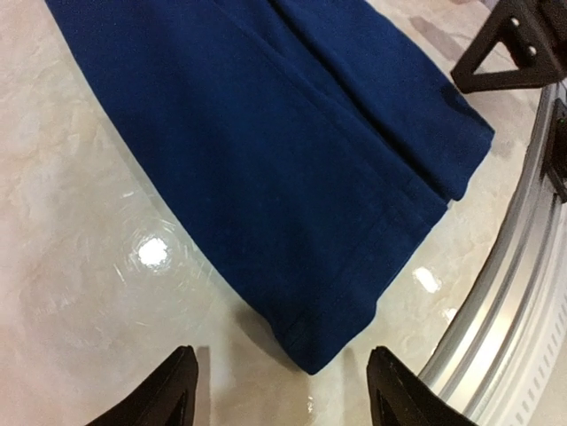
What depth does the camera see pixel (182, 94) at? About 14.6 centimeters.
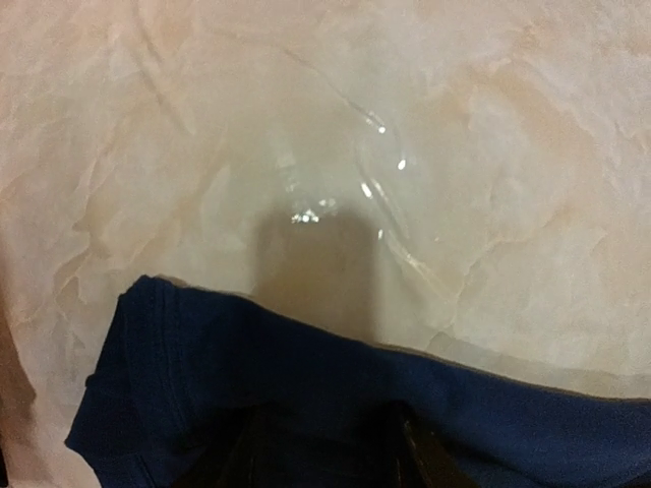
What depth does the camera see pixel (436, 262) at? About 10.5 centimeters.
